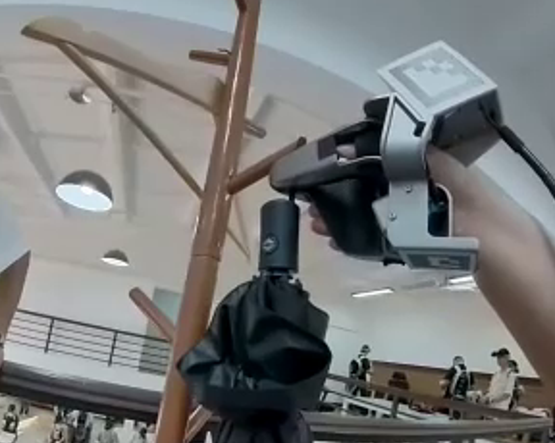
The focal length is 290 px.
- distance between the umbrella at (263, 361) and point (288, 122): 3435 mm
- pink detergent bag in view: no
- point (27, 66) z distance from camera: 2240 mm
